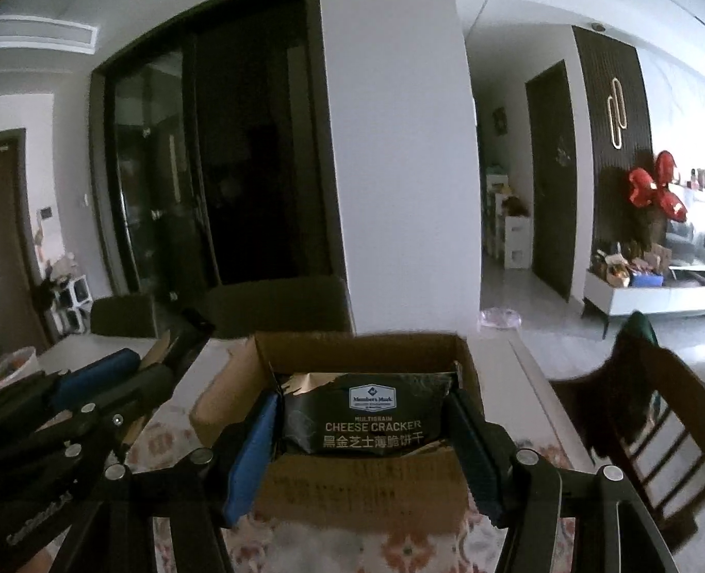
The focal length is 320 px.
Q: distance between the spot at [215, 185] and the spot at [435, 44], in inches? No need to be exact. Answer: 49 in
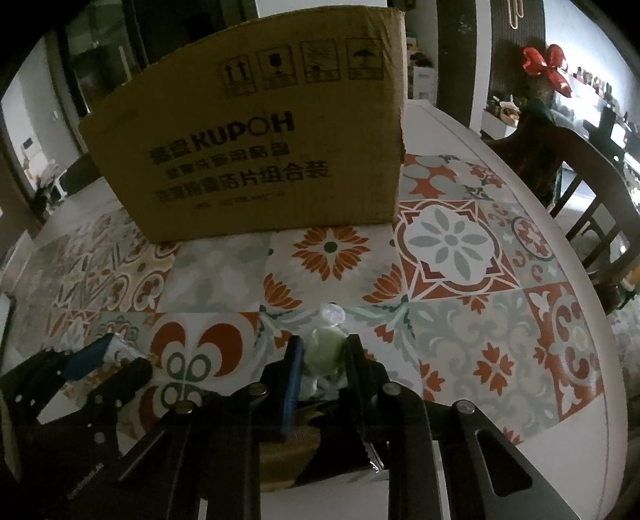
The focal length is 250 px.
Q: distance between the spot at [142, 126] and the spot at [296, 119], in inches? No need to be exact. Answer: 4 in
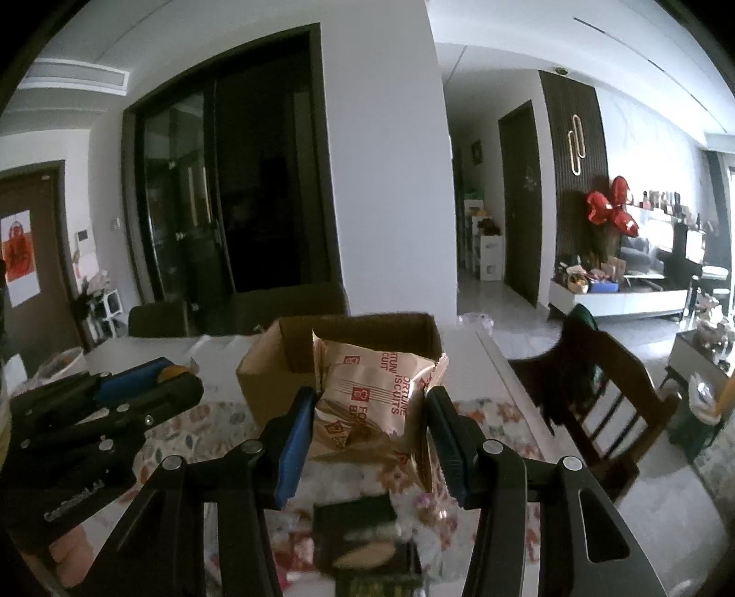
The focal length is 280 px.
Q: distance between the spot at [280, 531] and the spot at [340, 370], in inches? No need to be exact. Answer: 10 in
